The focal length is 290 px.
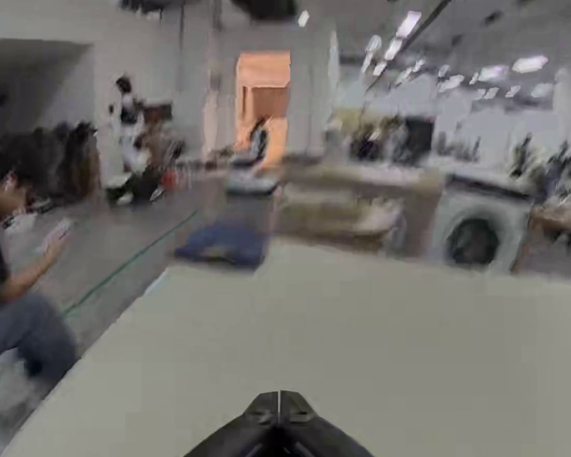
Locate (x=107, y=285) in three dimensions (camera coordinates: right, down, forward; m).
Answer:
(-1.202, 0.357, 1.725)

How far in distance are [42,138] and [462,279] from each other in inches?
194.01

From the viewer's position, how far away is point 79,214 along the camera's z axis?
3012mm

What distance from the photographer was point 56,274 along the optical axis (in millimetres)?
1821

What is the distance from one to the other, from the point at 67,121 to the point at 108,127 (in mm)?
1577

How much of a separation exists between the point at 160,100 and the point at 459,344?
19.845ft

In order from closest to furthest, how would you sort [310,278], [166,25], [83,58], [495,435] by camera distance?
[495,435]
[310,278]
[83,58]
[166,25]

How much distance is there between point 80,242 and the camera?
232.2 cm

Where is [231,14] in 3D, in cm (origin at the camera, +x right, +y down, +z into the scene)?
(-108.0, -462.0, 522.8)

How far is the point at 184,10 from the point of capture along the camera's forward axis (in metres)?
4.69

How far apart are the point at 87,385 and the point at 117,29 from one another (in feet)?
18.15

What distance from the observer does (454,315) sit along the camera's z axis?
2.332 feet

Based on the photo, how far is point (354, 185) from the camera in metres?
1.50

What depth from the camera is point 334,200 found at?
7.013 ft

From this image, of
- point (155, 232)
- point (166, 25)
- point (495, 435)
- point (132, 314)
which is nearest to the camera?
point (495, 435)

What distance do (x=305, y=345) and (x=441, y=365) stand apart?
0.31 meters

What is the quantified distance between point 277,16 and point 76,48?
3.80 metres

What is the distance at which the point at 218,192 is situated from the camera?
12.918 ft

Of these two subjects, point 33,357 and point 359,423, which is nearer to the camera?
point 359,423

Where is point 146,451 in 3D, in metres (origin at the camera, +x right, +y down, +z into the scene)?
(-0.203, 0.318, 0.311)

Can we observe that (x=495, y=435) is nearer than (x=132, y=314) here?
Yes

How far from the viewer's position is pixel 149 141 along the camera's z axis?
4.01 metres

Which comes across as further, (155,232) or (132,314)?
(155,232)
